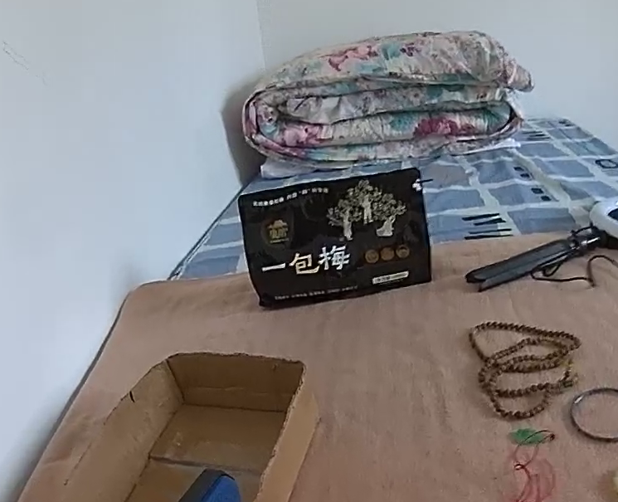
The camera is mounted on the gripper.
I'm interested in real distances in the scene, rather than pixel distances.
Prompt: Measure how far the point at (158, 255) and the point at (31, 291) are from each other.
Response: Somewhere around 34.9 centimeters.

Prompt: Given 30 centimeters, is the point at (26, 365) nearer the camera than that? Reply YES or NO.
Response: NO

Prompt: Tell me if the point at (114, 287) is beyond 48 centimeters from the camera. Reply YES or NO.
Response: YES

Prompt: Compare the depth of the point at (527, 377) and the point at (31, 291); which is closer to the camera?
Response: Pretty sure it's the point at (527, 377).

